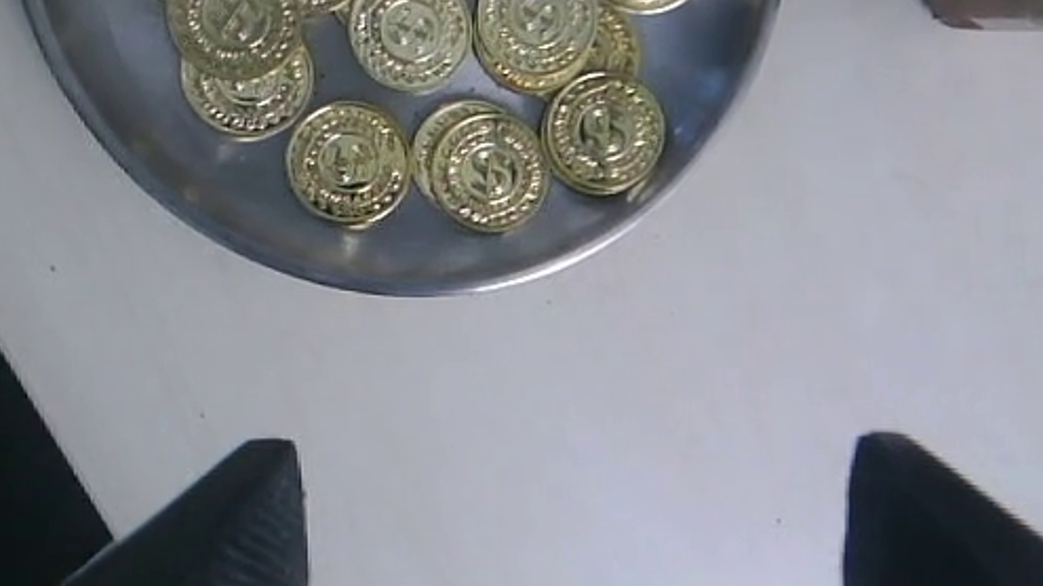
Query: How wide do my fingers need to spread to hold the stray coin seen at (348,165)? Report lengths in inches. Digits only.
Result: 1.3
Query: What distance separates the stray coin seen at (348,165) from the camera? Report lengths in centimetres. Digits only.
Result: 29.0
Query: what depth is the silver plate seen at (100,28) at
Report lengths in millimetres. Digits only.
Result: 272
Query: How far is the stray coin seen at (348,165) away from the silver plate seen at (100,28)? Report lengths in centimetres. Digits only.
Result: 7.2
